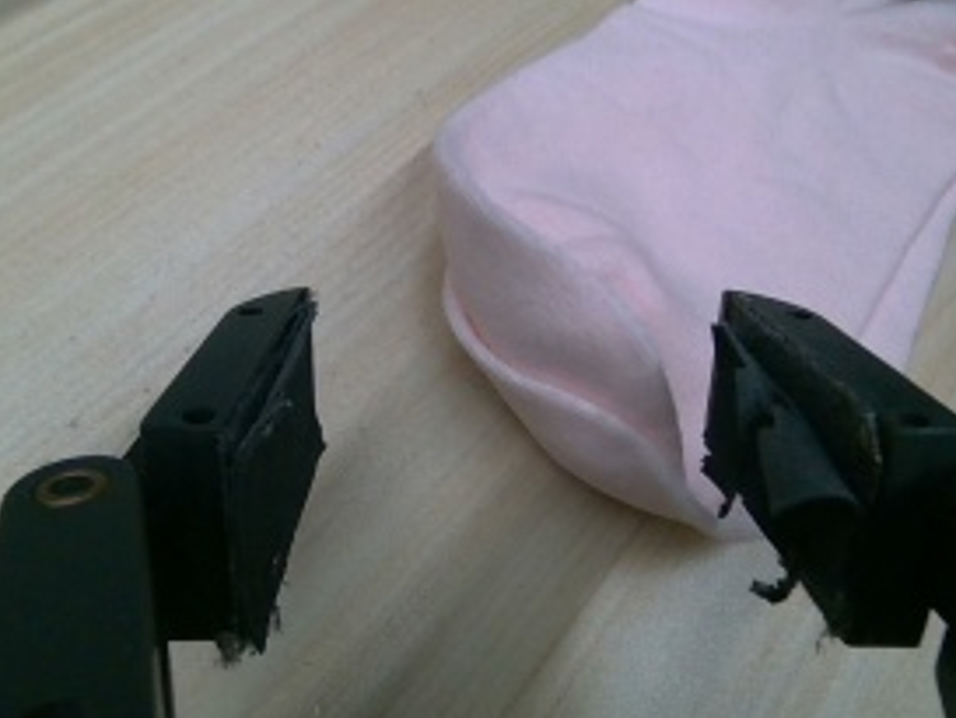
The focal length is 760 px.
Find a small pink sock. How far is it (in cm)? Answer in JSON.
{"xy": [744, 145], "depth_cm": 16.0}
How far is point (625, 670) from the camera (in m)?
0.111
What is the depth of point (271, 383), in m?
0.077
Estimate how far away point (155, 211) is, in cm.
13.4
